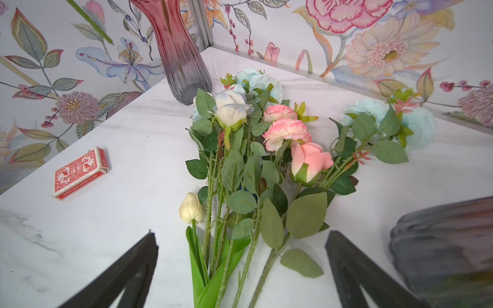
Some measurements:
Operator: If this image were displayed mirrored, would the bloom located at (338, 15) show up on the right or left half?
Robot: left
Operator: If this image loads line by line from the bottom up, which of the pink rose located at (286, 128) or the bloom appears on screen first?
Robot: the pink rose
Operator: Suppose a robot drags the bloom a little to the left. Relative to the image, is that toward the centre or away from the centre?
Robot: toward the centre
